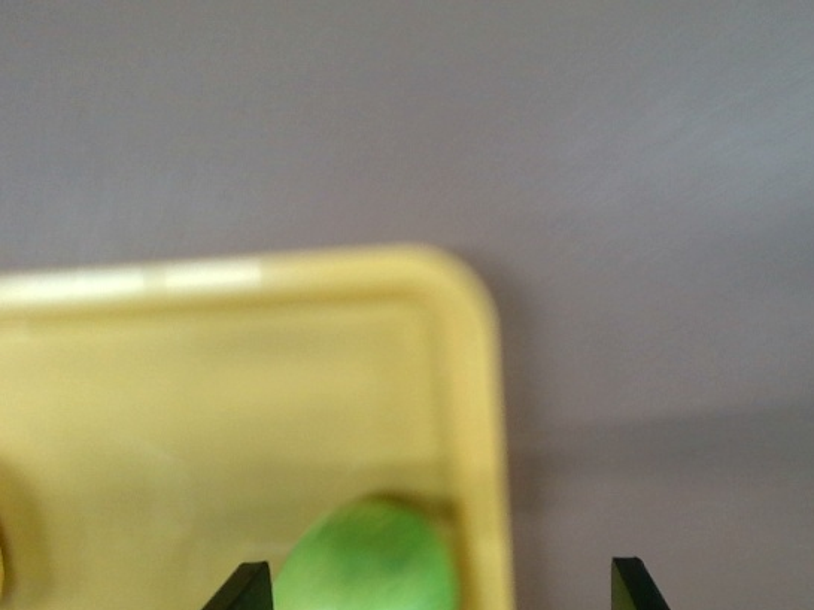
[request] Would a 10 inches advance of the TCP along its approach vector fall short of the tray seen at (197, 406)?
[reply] No
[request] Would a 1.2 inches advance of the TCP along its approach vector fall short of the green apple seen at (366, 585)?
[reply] Yes
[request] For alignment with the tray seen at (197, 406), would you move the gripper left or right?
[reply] Left
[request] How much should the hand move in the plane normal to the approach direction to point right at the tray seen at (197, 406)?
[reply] Left: 0.123 metres and up: 0.025 metres
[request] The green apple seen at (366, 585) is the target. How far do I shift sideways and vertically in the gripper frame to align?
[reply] Left: 0.033 metres and down: 0.033 metres
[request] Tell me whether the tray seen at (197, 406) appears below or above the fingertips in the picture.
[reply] Above
